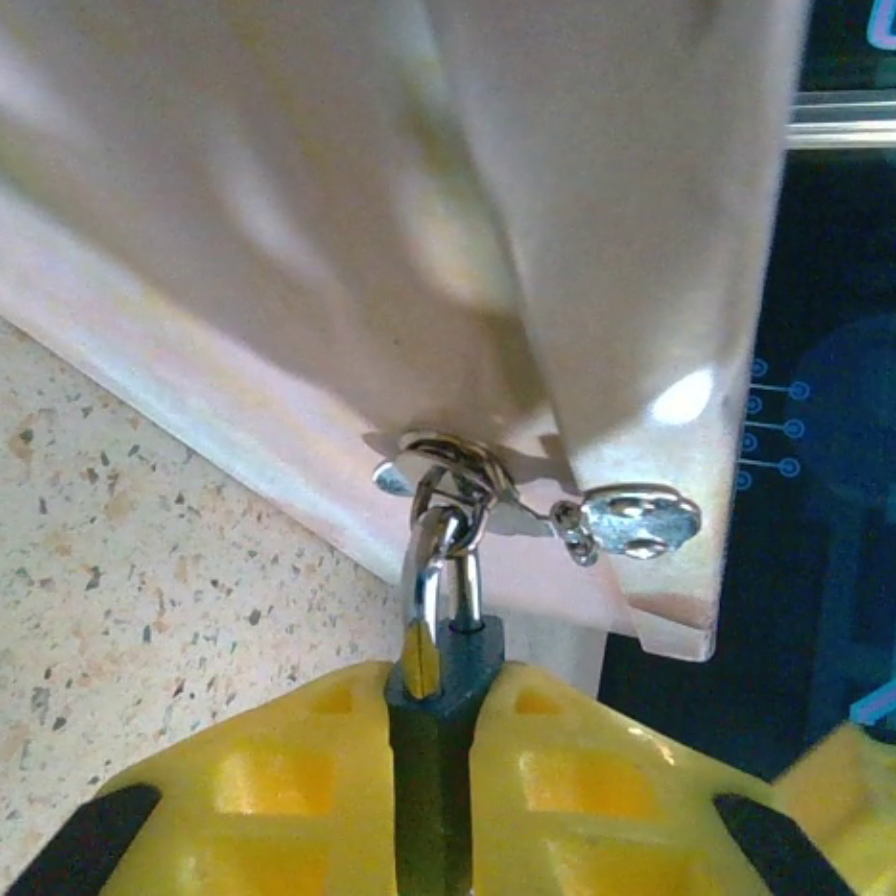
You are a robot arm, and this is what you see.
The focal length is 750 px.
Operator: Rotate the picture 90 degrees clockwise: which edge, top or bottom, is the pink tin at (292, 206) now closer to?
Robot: top
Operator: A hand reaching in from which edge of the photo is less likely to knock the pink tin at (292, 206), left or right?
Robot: right
